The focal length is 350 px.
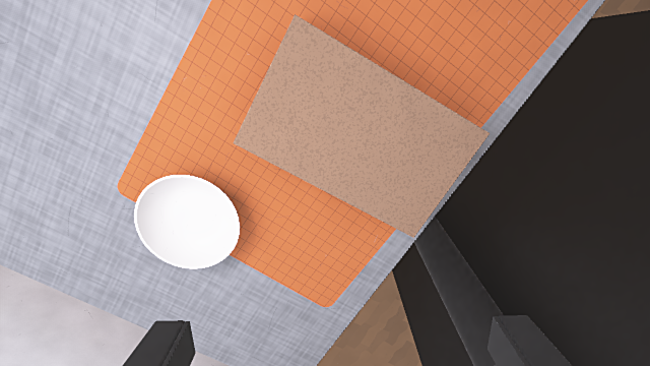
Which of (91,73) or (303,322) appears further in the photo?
(303,322)

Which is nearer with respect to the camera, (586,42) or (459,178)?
(459,178)

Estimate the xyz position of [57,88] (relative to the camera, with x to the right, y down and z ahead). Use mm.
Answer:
(-318, -112, 415)

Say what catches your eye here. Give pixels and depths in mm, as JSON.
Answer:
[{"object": "bowl", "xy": [186, 222], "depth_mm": 471}, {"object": "box", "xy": [356, 130], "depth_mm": 373}]

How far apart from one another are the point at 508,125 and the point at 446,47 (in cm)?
79.7

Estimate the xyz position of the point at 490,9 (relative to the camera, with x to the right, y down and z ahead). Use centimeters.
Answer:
(18.3, -19.2, 38.7)

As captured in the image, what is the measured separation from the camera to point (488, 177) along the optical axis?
103.1 cm

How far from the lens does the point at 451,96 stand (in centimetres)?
41.9

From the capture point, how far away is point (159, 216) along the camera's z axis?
1.516 ft

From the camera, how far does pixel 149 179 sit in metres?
0.454

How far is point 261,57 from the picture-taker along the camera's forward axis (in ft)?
1.324

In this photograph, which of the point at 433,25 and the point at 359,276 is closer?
the point at 433,25

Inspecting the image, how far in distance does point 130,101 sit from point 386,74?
304 millimetres

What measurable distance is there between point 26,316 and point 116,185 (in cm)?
28.6

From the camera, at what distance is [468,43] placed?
1.309ft

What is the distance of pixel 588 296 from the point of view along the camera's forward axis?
1.962 ft

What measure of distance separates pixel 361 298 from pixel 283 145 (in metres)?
0.272

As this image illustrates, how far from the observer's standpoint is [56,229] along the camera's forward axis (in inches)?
18.84
